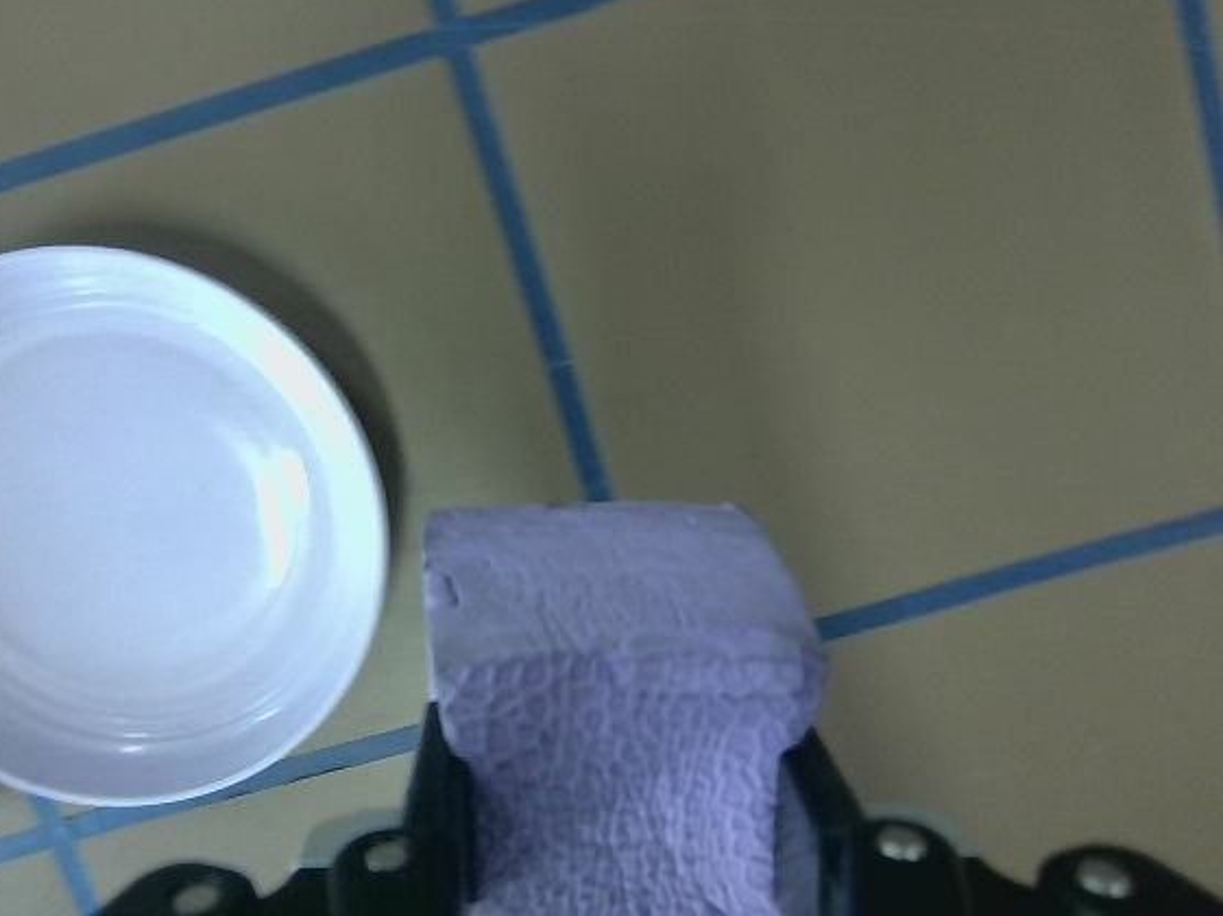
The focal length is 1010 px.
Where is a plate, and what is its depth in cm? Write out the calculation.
Position in the image: (90, 524)
Endpoints: (109, 249), (109, 805)
Apparent size = 805 − 249 = 556 px
True size ≈ 19.9 cm
Distance from the camera = focal length × true size ÷ apparent size = 1010 × 19.9 ÷ 556 = 36.1 cm
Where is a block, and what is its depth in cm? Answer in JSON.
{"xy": [613, 720], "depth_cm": 13.6}
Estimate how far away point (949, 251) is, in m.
0.351
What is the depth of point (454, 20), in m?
0.340
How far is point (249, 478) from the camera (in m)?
0.361
